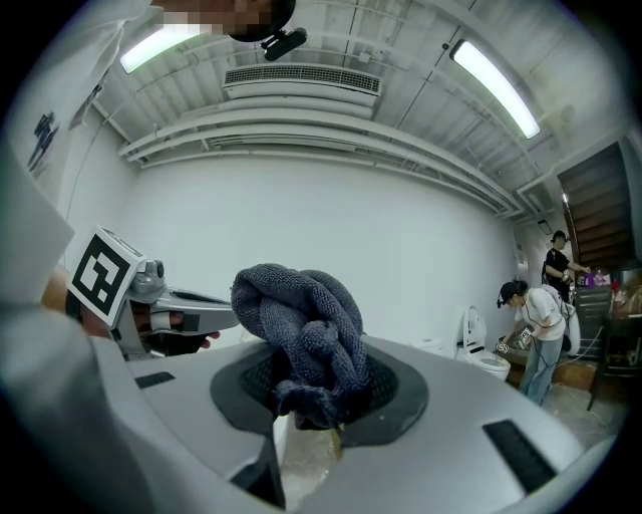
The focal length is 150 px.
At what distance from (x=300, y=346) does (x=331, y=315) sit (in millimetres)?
23

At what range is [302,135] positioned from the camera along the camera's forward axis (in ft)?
3.892

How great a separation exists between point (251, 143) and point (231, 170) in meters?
0.355

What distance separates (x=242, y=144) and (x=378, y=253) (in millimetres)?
1793

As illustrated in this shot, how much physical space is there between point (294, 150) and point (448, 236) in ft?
6.451

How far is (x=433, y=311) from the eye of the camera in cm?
128.9

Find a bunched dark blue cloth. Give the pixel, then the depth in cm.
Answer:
(302, 322), 7.8 cm

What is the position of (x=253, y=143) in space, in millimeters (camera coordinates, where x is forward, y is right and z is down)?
(1270, -717, -1198)

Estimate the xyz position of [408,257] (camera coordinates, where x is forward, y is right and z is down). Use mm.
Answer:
(1351, 834, -9)

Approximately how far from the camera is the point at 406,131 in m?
1.257

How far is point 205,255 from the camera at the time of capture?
3.655 ft

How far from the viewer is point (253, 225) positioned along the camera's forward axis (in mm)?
1209

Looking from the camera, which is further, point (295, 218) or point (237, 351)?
point (295, 218)

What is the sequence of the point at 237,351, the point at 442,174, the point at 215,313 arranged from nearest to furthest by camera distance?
the point at 237,351 → the point at 215,313 → the point at 442,174

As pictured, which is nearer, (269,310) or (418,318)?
(269,310)

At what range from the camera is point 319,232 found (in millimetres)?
1274

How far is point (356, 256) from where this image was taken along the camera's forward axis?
1.283m

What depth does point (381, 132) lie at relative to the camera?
1.025 meters
